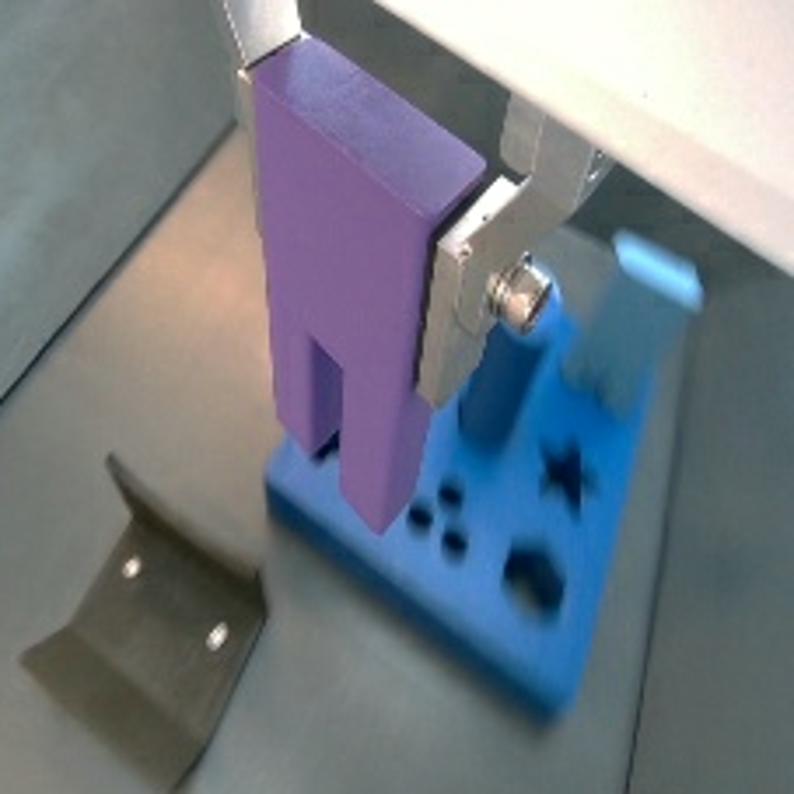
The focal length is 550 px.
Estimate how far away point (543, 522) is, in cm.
37.8
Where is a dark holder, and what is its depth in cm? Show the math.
Location: (155, 652)
Endpoints: (84, 596), (240, 667)
Size in the image = sqrt((240 - 84)**2 + (667 - 596)**2) = 171 px
Actual size ~ 12.0 cm
Depth = focal length * actual size / size in the image = 550 * 12.0 / 171 = 38.6 cm
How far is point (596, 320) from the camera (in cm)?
38.2
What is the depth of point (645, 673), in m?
0.39
